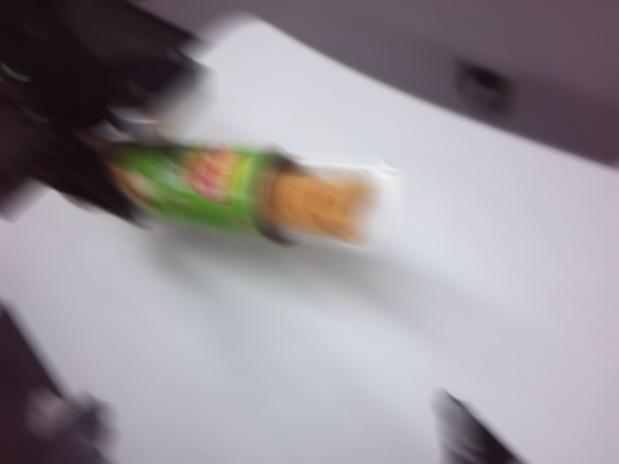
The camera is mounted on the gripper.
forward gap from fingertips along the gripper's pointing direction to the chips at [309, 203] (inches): 7.1
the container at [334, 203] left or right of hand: right
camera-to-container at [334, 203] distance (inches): 10.5
